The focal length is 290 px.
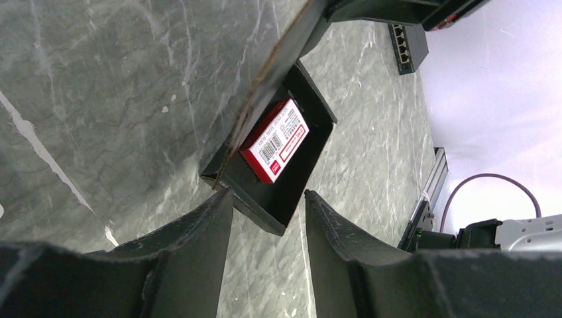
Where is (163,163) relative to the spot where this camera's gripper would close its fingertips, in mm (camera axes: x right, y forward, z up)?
(-71, 40, 15)

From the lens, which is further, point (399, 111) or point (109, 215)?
point (399, 111)

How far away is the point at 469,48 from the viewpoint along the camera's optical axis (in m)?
0.553

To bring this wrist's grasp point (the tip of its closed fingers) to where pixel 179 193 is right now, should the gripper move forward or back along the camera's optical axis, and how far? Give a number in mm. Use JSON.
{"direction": "forward", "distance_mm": 48}

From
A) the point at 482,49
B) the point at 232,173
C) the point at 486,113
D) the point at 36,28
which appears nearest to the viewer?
the point at 36,28

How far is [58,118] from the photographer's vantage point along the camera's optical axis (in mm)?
148

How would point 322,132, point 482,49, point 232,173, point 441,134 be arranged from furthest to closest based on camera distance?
point 441,134
point 482,49
point 322,132
point 232,173

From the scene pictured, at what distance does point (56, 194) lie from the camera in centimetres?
14.7

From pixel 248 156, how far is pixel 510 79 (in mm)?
584

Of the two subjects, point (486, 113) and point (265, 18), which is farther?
point (486, 113)

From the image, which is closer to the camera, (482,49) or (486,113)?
(482,49)

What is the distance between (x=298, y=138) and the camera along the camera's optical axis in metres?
0.262

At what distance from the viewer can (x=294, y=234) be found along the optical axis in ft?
0.941

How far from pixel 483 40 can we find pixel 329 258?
2.099ft

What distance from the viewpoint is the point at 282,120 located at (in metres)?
0.247

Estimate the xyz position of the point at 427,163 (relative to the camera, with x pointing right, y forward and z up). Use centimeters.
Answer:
(31.4, 60.9, -0.5)

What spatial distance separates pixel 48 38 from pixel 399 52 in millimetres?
474

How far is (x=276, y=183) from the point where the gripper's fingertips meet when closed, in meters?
0.110

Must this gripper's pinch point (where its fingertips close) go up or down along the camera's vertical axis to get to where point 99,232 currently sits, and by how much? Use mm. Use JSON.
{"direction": "down", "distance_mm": 24}

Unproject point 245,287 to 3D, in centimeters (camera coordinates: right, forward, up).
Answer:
(-2.9, 23.9, -10.6)

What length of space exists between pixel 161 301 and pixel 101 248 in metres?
0.127

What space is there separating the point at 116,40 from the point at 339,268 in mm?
179

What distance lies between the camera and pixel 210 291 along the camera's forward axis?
0.104 m

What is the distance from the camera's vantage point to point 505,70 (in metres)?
0.540

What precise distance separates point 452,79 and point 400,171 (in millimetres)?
268

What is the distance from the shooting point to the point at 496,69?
0.548 m

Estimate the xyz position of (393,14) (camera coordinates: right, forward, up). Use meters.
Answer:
(0.085, 0.213, 0.110)
